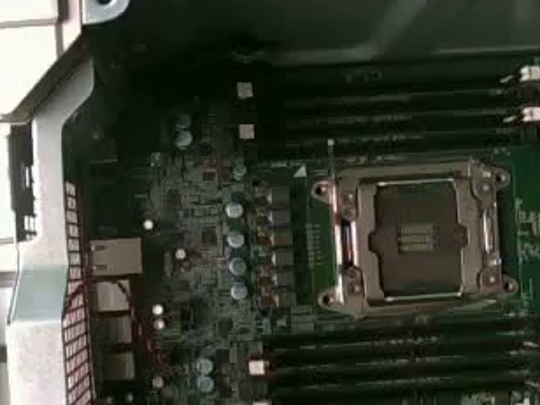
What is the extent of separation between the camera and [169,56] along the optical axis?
1.082ft

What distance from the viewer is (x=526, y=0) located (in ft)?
0.972

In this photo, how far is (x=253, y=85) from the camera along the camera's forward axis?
356 millimetres

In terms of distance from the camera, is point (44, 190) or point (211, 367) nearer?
point (44, 190)

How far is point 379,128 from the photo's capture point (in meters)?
0.362

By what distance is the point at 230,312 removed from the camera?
352 millimetres

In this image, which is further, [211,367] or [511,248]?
[511,248]

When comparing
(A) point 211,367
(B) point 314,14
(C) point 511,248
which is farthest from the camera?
(C) point 511,248

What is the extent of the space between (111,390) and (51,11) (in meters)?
0.197

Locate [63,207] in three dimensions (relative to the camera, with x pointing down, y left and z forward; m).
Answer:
(0.002, 0.066, 0.217)

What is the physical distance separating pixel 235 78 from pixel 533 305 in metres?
0.193

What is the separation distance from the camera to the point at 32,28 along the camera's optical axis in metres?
0.207

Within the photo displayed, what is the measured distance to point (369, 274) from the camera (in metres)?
0.352

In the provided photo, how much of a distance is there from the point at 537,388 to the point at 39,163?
27.5 cm

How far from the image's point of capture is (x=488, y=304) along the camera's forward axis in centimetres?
35.9

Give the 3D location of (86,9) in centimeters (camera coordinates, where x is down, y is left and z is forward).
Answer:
(-5.8, 5.5, 20.8)

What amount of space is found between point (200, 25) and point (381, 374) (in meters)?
0.193

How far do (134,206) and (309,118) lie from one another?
101mm

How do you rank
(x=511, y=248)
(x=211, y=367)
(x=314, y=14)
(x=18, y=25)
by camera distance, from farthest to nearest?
(x=511, y=248) → (x=211, y=367) → (x=314, y=14) → (x=18, y=25)

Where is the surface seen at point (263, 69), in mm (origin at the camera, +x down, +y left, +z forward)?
(-68, 4, 359)

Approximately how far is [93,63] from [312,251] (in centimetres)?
17.1

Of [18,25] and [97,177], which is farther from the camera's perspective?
[97,177]

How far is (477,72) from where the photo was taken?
36.6 centimetres
